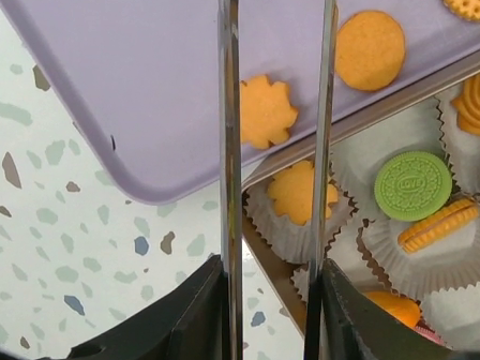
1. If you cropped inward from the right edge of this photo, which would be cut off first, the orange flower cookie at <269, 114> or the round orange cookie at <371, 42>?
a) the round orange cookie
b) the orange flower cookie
a
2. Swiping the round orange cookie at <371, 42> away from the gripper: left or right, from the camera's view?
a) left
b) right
b
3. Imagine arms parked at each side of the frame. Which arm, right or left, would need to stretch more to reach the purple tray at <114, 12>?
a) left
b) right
b
